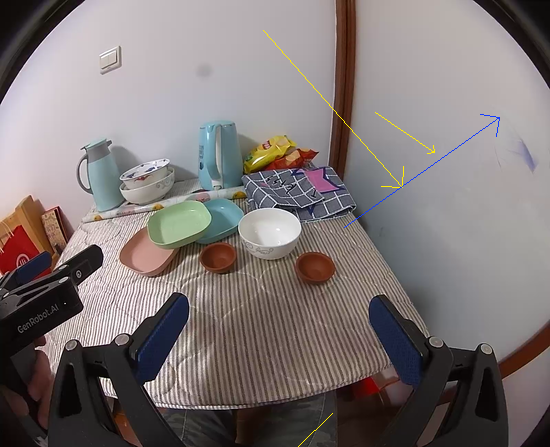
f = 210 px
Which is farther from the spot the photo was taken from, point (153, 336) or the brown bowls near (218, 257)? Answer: the brown bowls near (218, 257)
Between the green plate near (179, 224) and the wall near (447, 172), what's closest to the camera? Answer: the wall
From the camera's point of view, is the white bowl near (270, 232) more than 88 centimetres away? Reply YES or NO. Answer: NO
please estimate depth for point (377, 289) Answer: approximately 37 centimetres
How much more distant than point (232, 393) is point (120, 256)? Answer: approximately 15 centimetres
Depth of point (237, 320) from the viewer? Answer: approximately 32 centimetres
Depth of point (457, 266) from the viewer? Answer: approximately 32 centimetres
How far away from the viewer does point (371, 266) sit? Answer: approximately 41 centimetres
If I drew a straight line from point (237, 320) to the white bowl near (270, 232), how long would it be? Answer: approximately 20 centimetres
